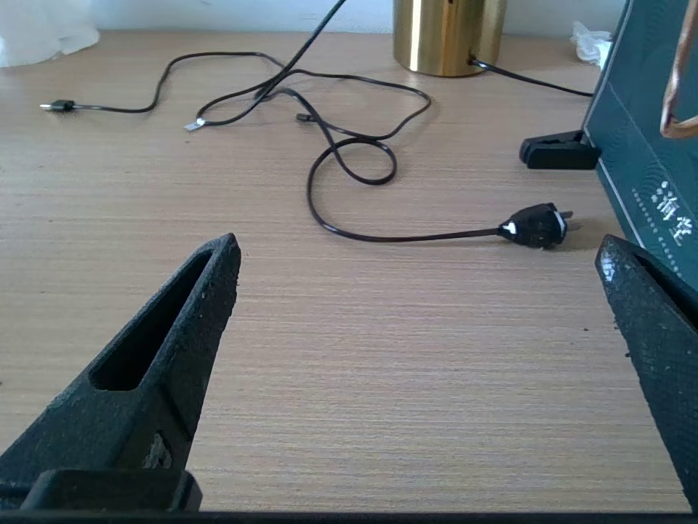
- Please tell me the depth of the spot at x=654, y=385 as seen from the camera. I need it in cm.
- Roughly 8.9 cm.
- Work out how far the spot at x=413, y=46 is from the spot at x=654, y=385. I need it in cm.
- Roughly 48.1 cm.
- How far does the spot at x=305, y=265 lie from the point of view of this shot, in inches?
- Roughly 12.5 in.
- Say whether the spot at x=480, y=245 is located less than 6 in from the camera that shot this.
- No.
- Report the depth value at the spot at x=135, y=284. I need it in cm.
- Roughly 31.2 cm.
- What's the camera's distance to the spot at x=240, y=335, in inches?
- Roughly 11.1 in.
